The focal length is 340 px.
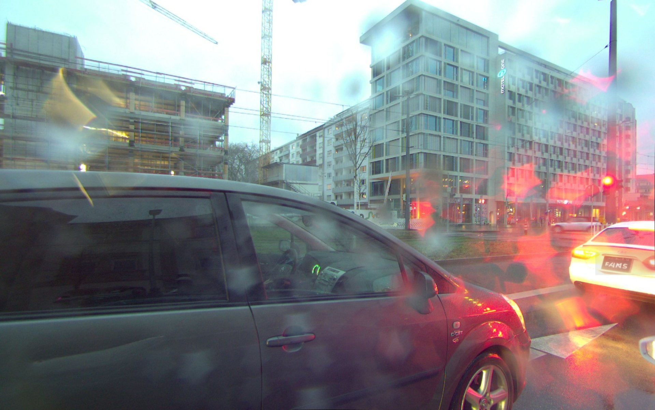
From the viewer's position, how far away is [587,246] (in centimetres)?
553

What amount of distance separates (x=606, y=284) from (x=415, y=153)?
52.5 metres

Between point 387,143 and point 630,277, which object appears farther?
point 387,143

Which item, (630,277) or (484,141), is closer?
(630,277)

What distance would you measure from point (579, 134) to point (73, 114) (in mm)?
95123

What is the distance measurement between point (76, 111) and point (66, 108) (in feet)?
7.03

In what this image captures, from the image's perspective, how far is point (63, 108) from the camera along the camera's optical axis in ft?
118

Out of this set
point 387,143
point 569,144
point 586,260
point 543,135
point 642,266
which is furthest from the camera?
point 569,144

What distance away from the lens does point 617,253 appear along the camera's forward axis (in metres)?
5.17

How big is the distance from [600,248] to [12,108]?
47.3 metres

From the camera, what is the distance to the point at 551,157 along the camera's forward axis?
7186cm

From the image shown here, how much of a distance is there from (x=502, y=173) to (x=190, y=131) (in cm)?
5455

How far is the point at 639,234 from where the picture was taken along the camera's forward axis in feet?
16.3

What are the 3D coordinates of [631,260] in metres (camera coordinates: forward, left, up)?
(5.01, -4.51, -0.75)

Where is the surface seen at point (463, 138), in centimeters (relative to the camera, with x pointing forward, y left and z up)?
(6085, -2413, 1206)

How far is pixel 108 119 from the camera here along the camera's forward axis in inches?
1461

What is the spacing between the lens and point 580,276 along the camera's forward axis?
18.0 ft

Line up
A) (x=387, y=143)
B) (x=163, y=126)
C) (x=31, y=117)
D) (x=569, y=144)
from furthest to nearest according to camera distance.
1. (x=569, y=144)
2. (x=387, y=143)
3. (x=163, y=126)
4. (x=31, y=117)

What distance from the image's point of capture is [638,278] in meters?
4.90

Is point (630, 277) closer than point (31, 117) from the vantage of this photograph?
Yes

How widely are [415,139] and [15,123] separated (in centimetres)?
5119

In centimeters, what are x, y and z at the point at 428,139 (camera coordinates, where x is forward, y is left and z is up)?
(5637, -1663, 1086)

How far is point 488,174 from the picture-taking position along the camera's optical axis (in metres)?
64.0
